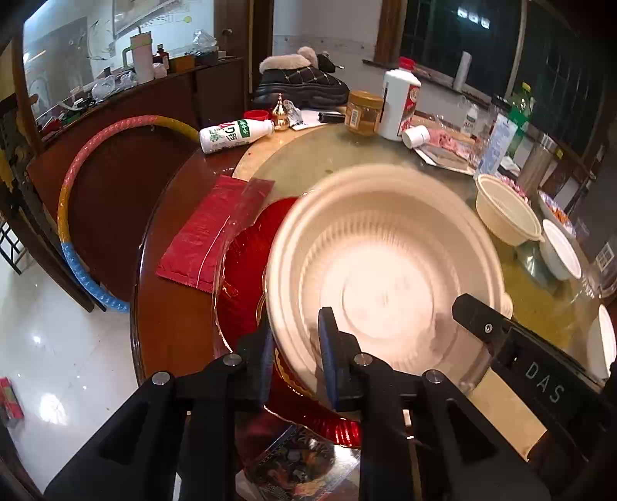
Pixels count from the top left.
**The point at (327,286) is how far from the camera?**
14.3 cm

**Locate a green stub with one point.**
This image doesn't seem to have a green stub in it.

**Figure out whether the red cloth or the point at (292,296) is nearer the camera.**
the point at (292,296)

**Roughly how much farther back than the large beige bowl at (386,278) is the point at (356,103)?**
23.1 cm

